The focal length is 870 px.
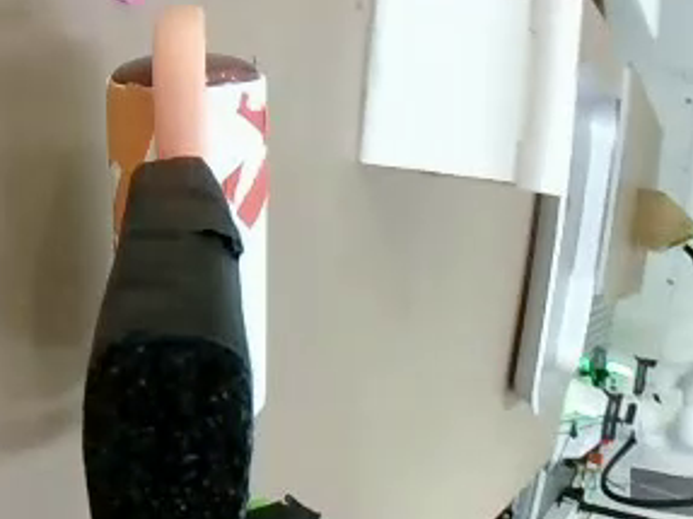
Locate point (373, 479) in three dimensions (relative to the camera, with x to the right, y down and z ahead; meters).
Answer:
(0.019, 0.140, 0.546)

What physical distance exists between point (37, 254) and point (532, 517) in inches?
87.12

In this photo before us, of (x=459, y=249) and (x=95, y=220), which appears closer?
(x=95, y=220)

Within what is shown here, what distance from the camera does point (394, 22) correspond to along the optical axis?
0.443m

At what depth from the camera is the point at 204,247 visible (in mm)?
120

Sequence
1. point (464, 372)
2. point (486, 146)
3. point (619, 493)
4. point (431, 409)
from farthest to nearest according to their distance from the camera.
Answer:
point (619, 493), point (464, 372), point (431, 409), point (486, 146)

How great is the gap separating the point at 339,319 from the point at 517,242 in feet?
1.238

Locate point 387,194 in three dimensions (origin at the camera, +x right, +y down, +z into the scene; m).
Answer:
(0.024, -0.037, 0.490)

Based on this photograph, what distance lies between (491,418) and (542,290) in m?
0.135

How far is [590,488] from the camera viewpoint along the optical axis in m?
2.579

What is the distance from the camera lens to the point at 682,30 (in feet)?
13.318

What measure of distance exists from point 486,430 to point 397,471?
9.81 inches

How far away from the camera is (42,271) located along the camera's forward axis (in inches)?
9.87

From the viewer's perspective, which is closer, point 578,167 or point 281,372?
point 281,372

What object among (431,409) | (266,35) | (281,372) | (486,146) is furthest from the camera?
(431,409)

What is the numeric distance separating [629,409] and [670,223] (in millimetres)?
721

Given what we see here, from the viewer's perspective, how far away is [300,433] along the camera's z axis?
43.6 centimetres

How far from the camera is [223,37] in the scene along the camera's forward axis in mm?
322

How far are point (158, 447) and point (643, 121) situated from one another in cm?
274.5

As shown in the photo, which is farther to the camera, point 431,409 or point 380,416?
point 431,409

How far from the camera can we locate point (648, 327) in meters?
3.816

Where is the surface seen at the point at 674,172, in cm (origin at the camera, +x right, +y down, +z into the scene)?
(162.3, -44.2, 409.5)

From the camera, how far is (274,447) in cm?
40.9
